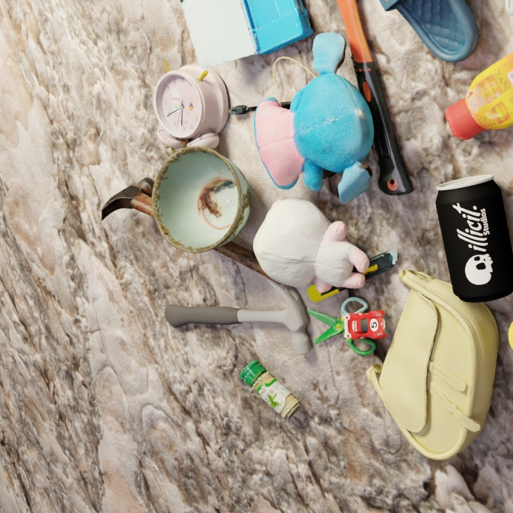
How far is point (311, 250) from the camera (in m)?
0.928
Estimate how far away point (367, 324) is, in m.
0.955
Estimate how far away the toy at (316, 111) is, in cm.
89.5
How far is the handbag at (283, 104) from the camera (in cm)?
95.6
